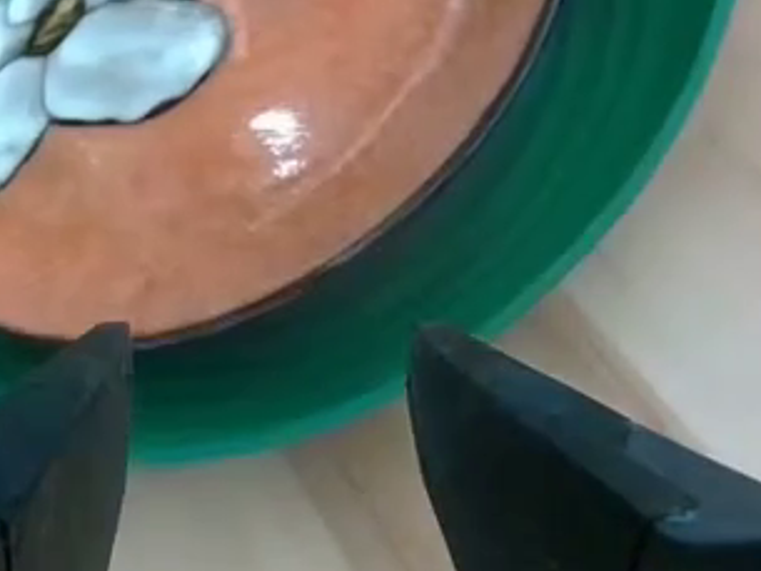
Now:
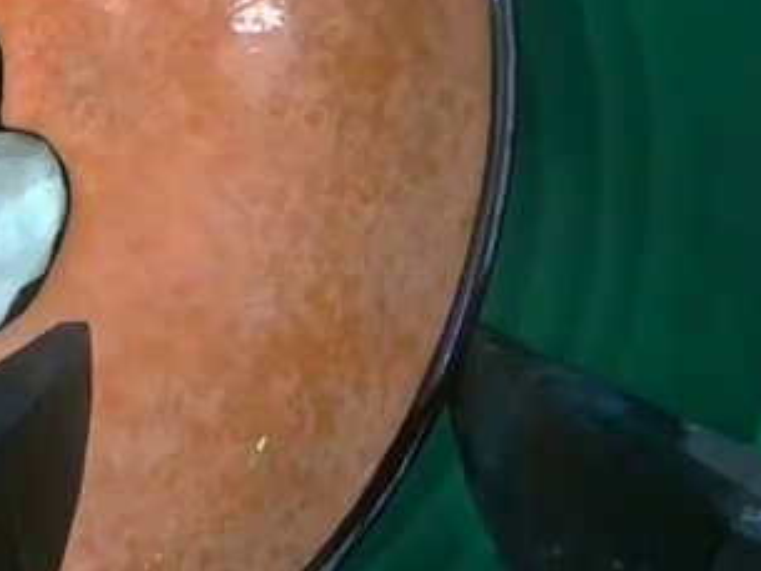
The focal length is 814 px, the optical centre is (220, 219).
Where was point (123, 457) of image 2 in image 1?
[211, 209]
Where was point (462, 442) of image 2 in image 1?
on the gripper
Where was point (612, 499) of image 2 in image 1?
on the gripper
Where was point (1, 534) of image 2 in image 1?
on the gripper
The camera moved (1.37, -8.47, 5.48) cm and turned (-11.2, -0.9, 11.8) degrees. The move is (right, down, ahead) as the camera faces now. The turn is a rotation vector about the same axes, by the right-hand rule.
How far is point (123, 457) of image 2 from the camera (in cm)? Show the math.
Same point in image 1: (211, 209)
Lens distortion: small
Without the rotation = (211, 209) rotated by (11.2, 0.9, -11.8) degrees = (205, 49)
Disparity in y = 49 - 457 = -408 px
Pixels from centre = 49 - 219 = -170 px
Depth = (focal length × move down - pixels from centre × move ahead) / disparity = (814 × (-8.47) - (-170) × 5.48) / (-408) = (-6894.58 - (-931.6)) / (-408) = -5962.98 / (-408) = 14.6 cm
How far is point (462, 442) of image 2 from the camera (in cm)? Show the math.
Same point in image 1: it moves with the camera, so can't triangulate
Depth ≈ 10.1 cm
